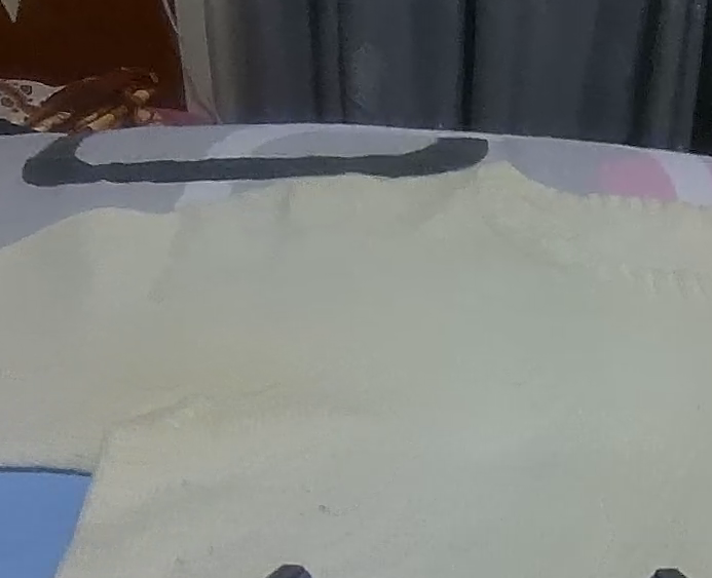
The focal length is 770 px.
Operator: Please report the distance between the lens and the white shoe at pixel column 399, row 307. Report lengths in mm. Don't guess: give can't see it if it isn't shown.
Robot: can't see it
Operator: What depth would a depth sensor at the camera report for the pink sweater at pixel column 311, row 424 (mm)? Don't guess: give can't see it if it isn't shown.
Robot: can't see it
